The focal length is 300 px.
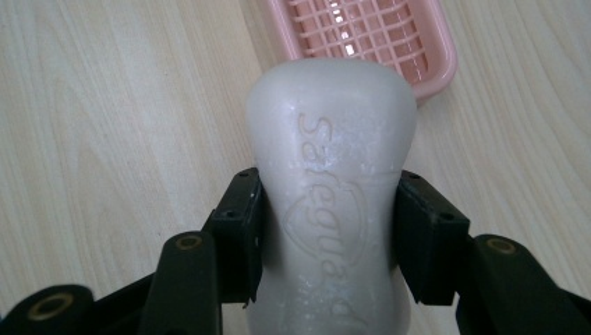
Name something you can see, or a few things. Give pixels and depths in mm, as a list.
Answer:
- dish (370, 35): 174 mm

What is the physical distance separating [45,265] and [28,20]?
144mm

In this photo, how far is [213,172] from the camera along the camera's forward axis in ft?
0.585

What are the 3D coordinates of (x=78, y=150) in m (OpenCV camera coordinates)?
(-0.126, -0.010, 0.175)

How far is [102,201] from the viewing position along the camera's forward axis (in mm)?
174

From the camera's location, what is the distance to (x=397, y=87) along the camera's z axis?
0.250ft

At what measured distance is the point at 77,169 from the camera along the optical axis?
174 millimetres

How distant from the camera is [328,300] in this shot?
0.070 meters

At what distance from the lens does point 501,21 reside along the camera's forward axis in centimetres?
19.3

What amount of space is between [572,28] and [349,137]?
22.4 cm

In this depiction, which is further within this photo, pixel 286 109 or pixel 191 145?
pixel 191 145

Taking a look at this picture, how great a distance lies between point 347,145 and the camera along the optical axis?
2.81 inches

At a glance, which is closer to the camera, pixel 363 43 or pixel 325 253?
pixel 325 253

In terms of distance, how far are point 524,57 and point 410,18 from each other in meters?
0.086

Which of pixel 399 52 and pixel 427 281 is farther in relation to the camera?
pixel 399 52

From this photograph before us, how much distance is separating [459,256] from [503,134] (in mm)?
159

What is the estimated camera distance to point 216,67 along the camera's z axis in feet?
0.597

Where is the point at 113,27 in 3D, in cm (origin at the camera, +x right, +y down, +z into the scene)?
(-10.9, -8.4, 18.1)
